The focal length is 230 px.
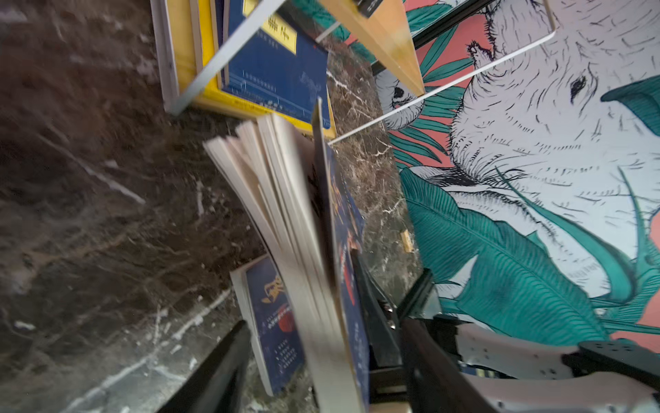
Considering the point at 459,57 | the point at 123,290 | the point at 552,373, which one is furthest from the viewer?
the point at 459,57

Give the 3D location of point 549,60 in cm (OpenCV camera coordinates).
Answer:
(60.1, -34.2, 61.1)

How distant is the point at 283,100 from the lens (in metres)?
0.321

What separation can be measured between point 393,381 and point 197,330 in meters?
0.195

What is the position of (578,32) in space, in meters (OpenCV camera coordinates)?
(0.637, -0.387, 0.576)

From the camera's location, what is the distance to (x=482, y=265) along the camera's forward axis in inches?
29.58

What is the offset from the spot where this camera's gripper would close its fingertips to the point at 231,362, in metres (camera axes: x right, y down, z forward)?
(-0.029, -0.001, -0.018)

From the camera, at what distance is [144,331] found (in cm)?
20.9

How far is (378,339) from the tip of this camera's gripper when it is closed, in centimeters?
9.9

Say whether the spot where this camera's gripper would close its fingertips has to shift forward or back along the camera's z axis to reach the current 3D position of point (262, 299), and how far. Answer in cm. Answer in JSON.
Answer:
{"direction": "forward", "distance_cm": 18.3}

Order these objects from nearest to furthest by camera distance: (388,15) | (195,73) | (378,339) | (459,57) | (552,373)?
(378,339), (195,73), (388,15), (552,373), (459,57)

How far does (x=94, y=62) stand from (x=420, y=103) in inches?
32.98

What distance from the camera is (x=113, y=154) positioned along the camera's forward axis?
0.219m

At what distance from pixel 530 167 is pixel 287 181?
2.701ft

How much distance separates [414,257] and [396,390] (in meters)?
0.638

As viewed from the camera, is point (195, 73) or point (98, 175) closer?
point (98, 175)

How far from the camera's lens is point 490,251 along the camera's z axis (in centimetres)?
73.4

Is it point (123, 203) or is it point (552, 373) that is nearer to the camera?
point (123, 203)

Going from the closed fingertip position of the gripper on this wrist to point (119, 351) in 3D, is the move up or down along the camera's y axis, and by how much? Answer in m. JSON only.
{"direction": "down", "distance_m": 0.069}

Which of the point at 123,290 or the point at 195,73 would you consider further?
the point at 195,73

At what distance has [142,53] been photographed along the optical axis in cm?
25.7

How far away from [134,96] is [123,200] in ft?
0.345

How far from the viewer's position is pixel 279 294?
301mm

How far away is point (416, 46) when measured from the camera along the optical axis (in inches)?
31.14

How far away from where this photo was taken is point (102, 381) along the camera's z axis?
0.602 feet

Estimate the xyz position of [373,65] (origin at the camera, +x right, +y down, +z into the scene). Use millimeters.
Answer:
(187, -460, 851)

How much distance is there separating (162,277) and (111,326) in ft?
0.157
